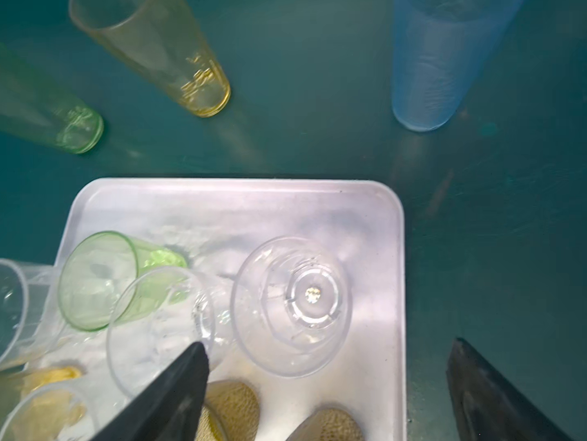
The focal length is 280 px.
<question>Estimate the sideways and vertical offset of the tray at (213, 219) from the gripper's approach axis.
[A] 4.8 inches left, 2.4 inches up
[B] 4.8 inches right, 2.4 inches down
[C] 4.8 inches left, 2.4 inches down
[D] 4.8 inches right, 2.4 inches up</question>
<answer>C</answer>
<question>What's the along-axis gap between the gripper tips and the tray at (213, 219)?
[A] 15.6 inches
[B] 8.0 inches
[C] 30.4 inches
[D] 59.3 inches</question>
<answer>B</answer>
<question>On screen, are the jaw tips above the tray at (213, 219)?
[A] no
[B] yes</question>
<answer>A</answer>
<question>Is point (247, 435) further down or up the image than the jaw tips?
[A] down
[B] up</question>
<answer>A</answer>
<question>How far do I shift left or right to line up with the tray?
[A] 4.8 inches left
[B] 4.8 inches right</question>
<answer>A</answer>
